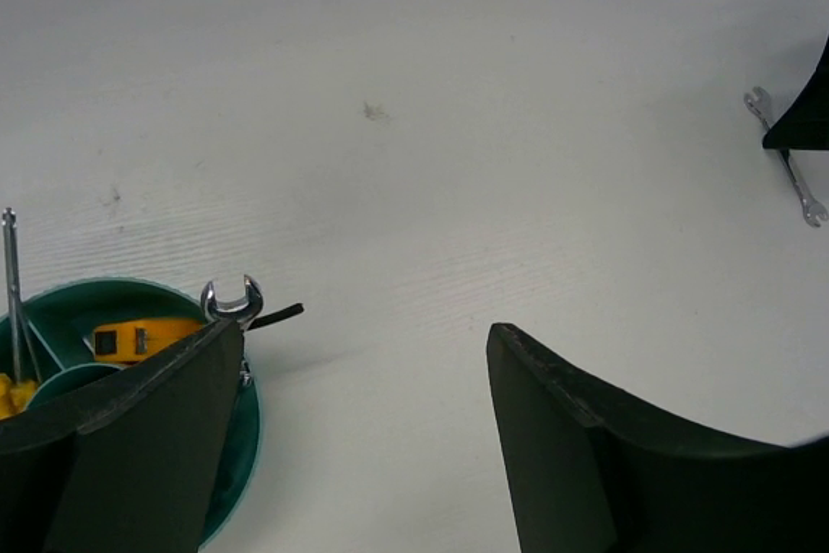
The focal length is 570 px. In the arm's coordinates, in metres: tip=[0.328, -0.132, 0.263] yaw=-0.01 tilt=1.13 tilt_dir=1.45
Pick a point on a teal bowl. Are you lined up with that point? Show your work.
Teal bowl: at (64, 314)
Spot straight below the gripper: (296, 375)
Gap right in the picture ≈ -0.132 m
Gap up in the picture ≈ 0.028 m
Picture right, in the arm's axes = (cos(yaw), sin(yaw)) = (cos(-0.01), sin(-0.01)) = (1.000, -0.010)
Picture up, in the arm's axes = (-sin(yaw), cos(yaw)) = (0.010, 1.000)
Move = gap right · picture right + gap up · picture up = -0.132 · (1.000, -0.010) + 0.028 · (0.010, 1.000) = (-0.132, 0.029) m
New position = tip + move = (0.328, -0.132) + (-0.132, 0.029) = (0.196, -0.103) m
Length of the move = √((-0.132)² + 0.029²) = 0.135 m
Lined up (within 0.02 m)? 0.135 ≥ 0.02, so no
